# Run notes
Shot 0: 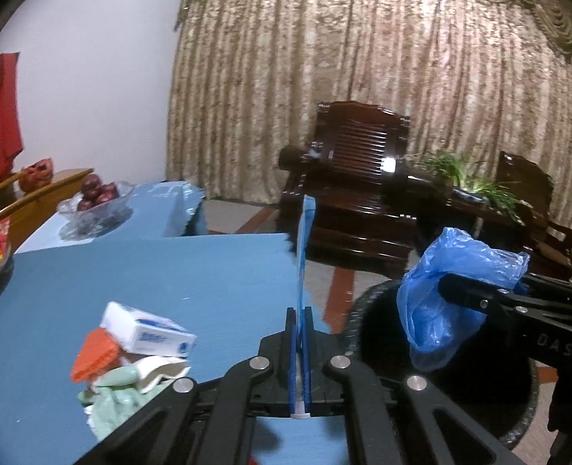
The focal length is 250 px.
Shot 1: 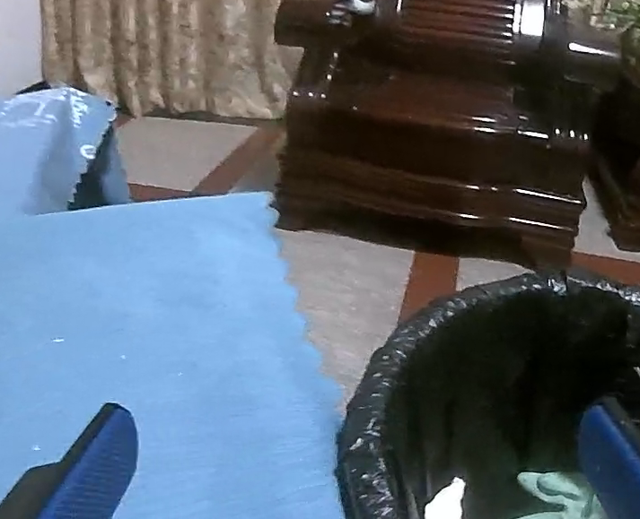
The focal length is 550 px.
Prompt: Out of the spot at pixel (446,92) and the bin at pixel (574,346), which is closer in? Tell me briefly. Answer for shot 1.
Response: The nearer one is the bin at pixel (574,346).

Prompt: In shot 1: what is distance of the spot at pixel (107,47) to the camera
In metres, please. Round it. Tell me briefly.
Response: 2.2 meters, roughly.

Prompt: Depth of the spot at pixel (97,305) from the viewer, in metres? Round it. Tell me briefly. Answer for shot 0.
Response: It's about 0.3 meters away.

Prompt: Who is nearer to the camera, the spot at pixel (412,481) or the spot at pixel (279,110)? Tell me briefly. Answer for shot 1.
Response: Going with the spot at pixel (412,481).

